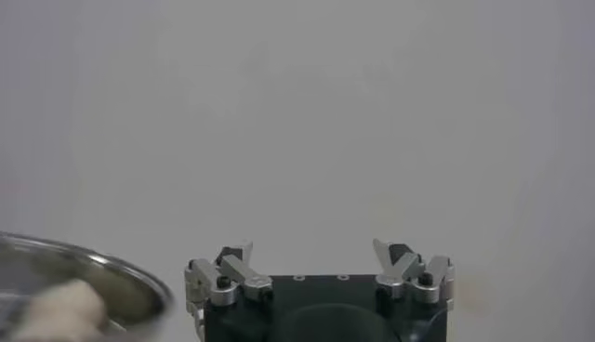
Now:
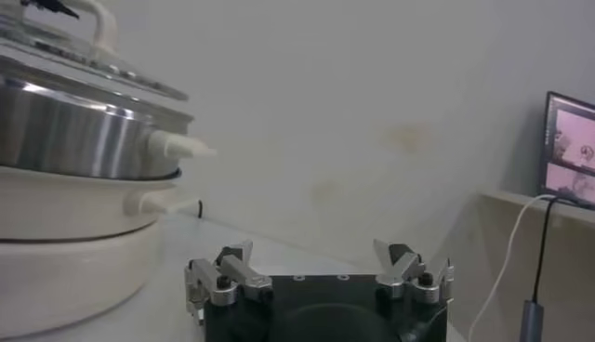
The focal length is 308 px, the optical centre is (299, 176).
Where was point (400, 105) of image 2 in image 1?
[451, 247]
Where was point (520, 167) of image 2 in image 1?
out of view
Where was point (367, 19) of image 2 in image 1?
[401, 152]
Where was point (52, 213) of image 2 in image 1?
out of view
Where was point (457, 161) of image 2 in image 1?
[545, 323]
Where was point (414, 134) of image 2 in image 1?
[474, 284]
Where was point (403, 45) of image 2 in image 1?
[446, 177]
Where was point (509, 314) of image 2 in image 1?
out of view
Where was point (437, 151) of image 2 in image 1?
[511, 309]
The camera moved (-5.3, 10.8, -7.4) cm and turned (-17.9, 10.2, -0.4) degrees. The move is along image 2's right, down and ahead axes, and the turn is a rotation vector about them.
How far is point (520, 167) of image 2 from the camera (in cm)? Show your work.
Same point in image 1: out of view, so can't triangulate
Depth ≈ 72.2 cm
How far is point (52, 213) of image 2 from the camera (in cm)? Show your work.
Same point in image 1: out of view, so can't triangulate
Depth ≈ 23.8 cm
